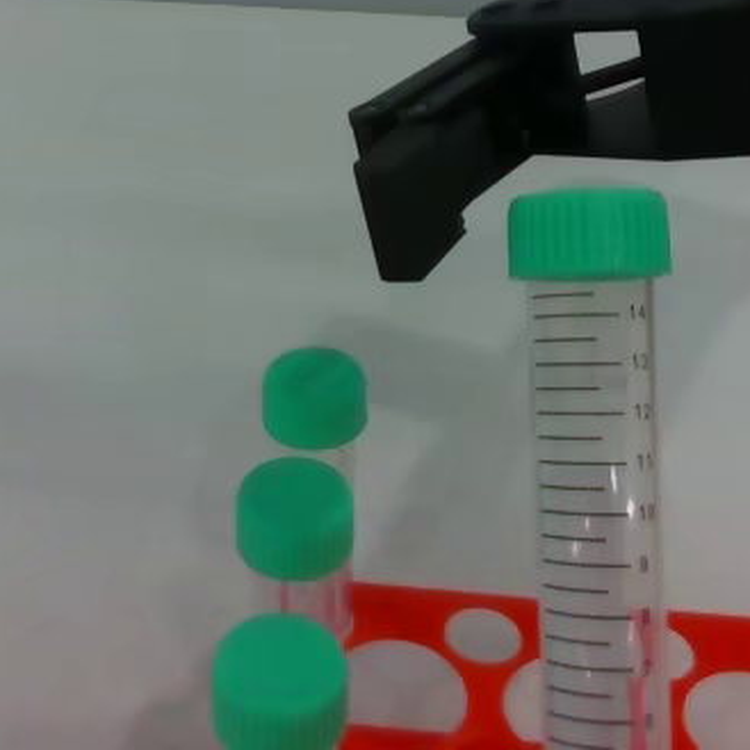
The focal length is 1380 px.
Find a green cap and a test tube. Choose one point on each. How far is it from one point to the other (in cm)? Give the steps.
Green cap: at (276, 680), depth ~ 20.4 cm
Test tube: at (292, 504), depth ~ 23.6 cm
Difference across the image ~ 1.9 cm
Depth difference = 23.6 - 20.4 = 3.2 cm
Straight-line distance = sqrt(difference across the image**2 + depth difference**2) = sqrt(1.9**2 + 3.2**2) = 3.7 cm
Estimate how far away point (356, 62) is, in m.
0.70
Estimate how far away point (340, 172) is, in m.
0.60
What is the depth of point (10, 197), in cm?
57.6
